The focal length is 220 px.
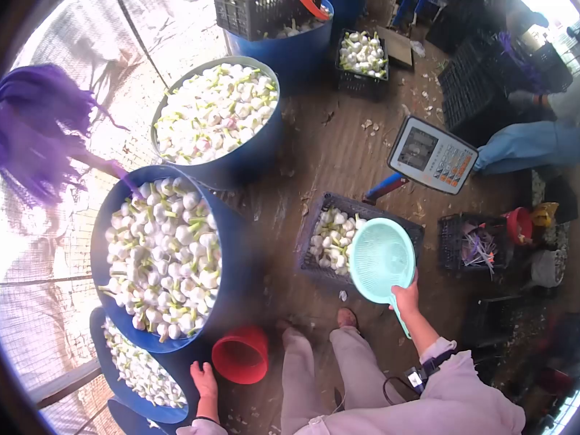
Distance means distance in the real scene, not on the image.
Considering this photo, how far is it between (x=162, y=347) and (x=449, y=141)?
108.7 cm

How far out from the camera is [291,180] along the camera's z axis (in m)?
1.113

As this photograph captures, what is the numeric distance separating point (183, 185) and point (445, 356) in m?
0.819

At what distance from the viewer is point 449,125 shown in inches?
43.10

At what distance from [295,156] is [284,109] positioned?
11.78 inches

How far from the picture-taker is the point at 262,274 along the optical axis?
1034mm

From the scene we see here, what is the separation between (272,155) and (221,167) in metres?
0.277

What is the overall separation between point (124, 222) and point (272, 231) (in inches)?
26.41

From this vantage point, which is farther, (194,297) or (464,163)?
(194,297)

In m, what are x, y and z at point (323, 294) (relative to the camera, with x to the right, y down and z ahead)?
(0.154, 0.369, 1.009)

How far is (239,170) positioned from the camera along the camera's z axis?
3.663ft

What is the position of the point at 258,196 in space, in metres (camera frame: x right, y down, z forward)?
(-0.156, -0.102, 1.100)

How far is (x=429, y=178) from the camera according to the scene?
500 millimetres

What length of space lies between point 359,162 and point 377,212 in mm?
405

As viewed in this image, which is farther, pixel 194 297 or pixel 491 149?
pixel 491 149

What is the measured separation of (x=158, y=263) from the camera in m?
0.658

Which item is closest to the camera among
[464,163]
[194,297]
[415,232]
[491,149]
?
[464,163]

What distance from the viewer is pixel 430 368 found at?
29.6 centimetres

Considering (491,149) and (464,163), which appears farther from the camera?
(491,149)

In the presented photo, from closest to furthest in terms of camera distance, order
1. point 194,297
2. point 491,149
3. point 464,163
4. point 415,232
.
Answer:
point 464,163
point 194,297
point 415,232
point 491,149

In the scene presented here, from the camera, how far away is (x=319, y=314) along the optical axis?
39.85 inches

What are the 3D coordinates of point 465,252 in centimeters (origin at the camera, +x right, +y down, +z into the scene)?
(96.5, 20.6, 94.3)

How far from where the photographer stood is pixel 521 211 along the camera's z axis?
85.2cm
